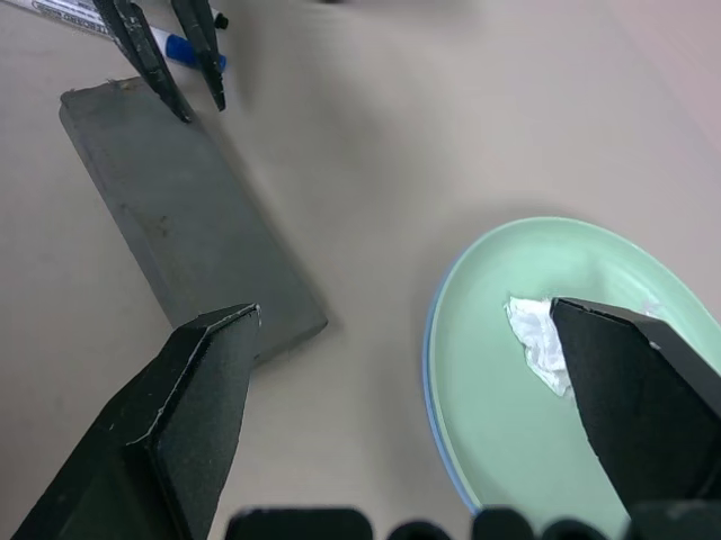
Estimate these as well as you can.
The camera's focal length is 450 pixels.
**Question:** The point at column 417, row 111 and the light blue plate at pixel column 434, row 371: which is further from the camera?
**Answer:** The point at column 417, row 111.

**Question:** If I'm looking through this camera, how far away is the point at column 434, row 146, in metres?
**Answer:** The depth is 0.27 metres.

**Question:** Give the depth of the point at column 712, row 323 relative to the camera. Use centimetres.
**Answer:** The depth is 25 centimetres.

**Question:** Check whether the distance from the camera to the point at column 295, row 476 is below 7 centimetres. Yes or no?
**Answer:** no

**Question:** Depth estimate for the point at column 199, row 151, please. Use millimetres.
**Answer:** 205 millimetres, roughly.

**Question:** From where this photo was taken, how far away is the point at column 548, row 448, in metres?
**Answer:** It's roughly 0.21 metres from the lens.

